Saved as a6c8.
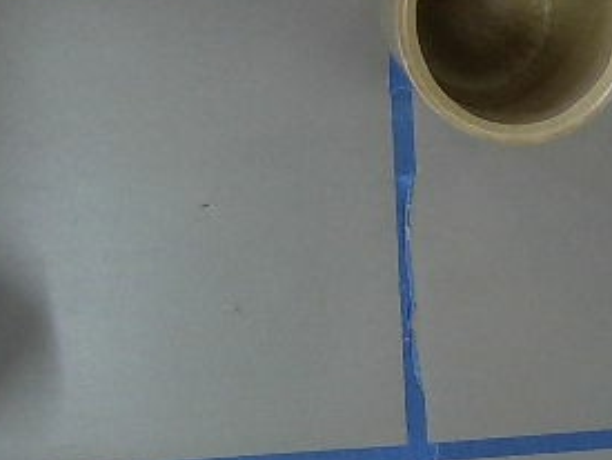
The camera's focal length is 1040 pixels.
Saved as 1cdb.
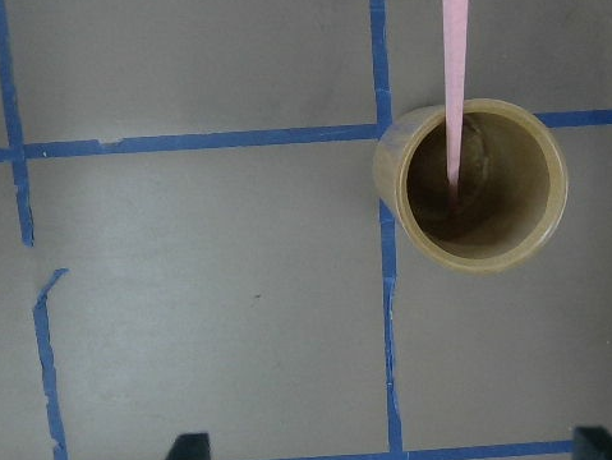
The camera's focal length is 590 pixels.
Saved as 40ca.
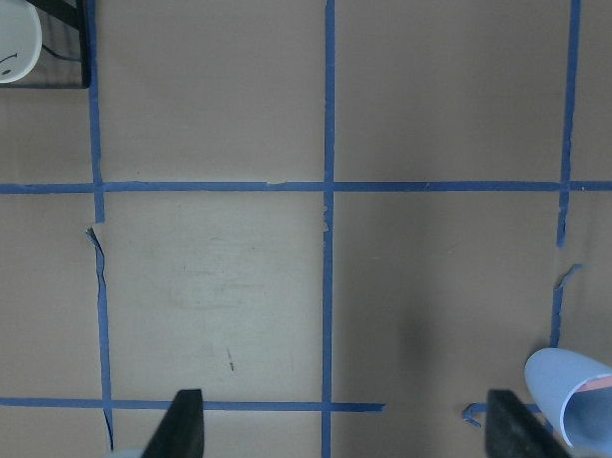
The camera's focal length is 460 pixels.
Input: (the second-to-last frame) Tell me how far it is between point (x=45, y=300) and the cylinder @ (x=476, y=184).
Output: 30cm
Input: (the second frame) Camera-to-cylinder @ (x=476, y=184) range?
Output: 38cm
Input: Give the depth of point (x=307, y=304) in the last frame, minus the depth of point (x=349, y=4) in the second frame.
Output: 11cm
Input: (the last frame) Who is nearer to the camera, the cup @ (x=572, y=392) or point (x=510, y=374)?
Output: The cup @ (x=572, y=392)
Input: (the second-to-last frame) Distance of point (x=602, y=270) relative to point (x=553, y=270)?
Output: 3cm
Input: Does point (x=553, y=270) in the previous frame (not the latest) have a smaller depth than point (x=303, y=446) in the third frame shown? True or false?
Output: True
